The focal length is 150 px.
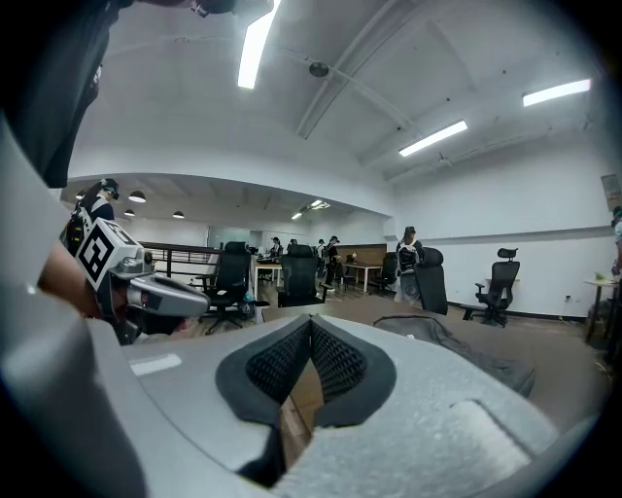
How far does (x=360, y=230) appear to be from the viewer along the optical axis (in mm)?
4711

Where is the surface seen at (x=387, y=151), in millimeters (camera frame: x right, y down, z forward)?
(1534, -1821, 2460)

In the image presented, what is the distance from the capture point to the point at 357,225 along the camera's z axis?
4.83m

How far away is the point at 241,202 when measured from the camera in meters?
4.49

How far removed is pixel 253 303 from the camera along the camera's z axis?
1.87 m

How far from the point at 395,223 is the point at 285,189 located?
2.85 metres

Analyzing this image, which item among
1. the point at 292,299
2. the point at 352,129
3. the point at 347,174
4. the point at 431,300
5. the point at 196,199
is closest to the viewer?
the point at 431,300

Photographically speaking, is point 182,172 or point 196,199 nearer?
point 182,172

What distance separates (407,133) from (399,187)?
5.230ft

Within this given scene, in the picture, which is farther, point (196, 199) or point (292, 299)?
point (196, 199)

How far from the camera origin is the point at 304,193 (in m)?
2.50

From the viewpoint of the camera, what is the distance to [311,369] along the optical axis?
29.1 centimetres

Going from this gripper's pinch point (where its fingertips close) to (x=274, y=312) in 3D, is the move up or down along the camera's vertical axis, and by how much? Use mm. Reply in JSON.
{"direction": "down", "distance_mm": 263}

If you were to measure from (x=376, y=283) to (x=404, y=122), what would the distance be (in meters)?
3.72

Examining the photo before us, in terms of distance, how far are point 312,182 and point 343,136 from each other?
3.830 feet

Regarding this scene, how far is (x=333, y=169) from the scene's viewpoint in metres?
2.78

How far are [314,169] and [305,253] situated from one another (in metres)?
1.68

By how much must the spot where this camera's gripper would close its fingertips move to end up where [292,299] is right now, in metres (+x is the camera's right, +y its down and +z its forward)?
(-0.207, 0.608, 1.537)

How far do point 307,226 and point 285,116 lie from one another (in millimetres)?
3561

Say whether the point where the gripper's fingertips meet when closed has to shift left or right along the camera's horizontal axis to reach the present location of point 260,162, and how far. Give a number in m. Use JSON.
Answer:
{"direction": "left", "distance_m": 0.808}

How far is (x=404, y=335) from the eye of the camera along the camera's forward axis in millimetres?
347

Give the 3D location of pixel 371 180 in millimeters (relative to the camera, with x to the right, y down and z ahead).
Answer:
(1479, -1497, 3239)

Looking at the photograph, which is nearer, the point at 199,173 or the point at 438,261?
the point at 438,261

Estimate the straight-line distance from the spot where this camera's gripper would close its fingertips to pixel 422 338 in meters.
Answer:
0.47

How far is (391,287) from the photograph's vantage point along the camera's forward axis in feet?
11.25

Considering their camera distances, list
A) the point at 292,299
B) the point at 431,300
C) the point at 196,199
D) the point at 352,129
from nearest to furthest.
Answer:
the point at 431,300 → the point at 292,299 → the point at 352,129 → the point at 196,199

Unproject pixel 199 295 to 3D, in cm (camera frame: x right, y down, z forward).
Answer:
(-14.3, 6.8, 15.8)
